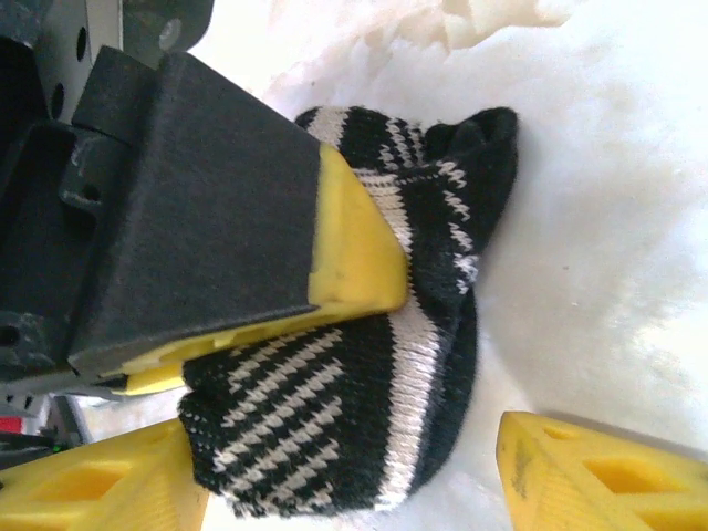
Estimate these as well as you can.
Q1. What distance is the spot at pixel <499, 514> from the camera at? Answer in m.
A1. Close to 0.101 metres.

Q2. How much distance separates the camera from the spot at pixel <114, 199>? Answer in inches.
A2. It's 2.7 inches away.

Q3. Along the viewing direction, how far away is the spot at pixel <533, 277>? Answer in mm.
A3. It's about 105 millimetres away.

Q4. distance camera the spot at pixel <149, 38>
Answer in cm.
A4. Roughly 12.6 centimetres.

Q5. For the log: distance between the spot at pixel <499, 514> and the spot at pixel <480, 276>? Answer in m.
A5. Straight line: 0.058 metres.

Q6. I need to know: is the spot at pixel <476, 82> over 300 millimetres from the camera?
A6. no

